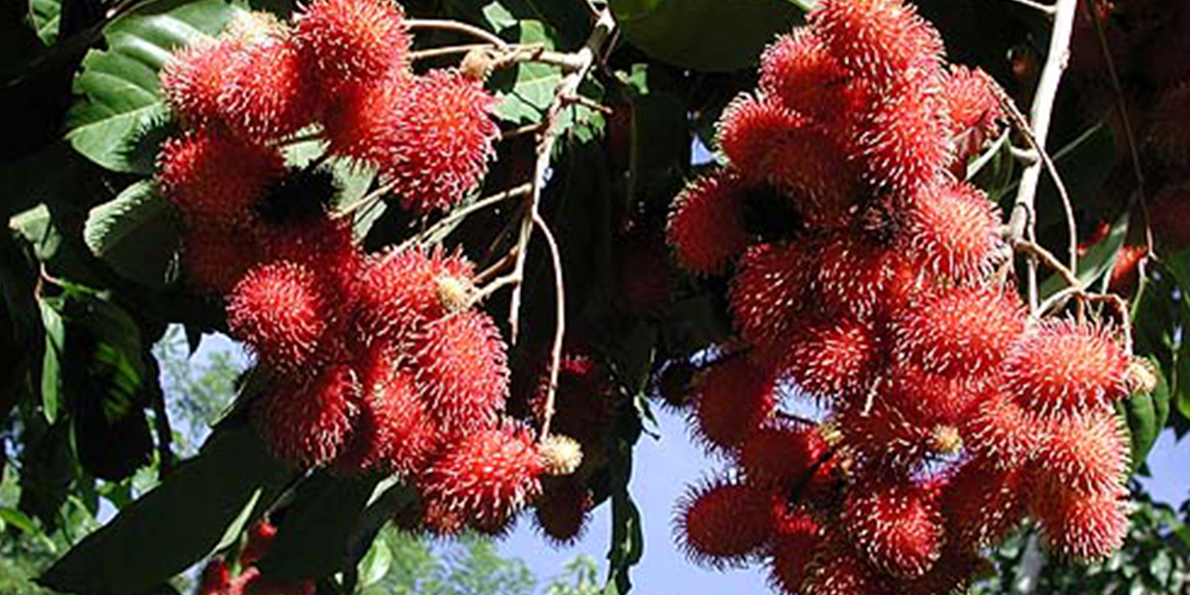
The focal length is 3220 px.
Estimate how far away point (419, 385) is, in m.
1.134
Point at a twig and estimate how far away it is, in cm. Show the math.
Position in the image: (546, 149)
Opposite edges: (513, 339), (601, 11)
Size in the image = √((601 - 513)² + (339 - 11)²) = 340 px
Actual size ≈ 12.7 cm
Distance from the camera = focal length × actual size / size in the image = 3220 × 12.7 / 340 = 120.3 cm
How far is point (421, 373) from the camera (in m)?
1.132
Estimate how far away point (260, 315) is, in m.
1.129
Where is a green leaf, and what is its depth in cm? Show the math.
Position in the image: (52, 359)
Opposite edges: (47, 299), (52, 422)
Size in the image = √((52 - 47)² + (422 - 299)²) = 123 px
Actual size ≈ 5.8 cm
Distance from the camera = focal length × actual size / size in the image = 3220 × 5.8 / 123 = 151.8 cm
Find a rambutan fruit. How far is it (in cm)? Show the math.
Position in the image: (439, 142)
Opposite edges: (416, 209), (462, 76)
Size in the image = √((462 - 416)² + (209 - 76)²) = 141 px
Actual size ≈ 5.0 cm
Distance from the camera = focal length × actual size / size in the image = 3220 × 5.0 / 141 = 114.2 cm
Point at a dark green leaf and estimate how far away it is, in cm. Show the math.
Position in the image: (136, 233)
Opposite edges: (114, 198), (165, 285)
Size in the image = √((165 - 114)² + (285 - 198)²) = 101 px
Actual size ≈ 3.9 cm
Distance from the camera = focal length × actual size / size in the image = 3220 × 3.9 / 101 = 124.3 cm
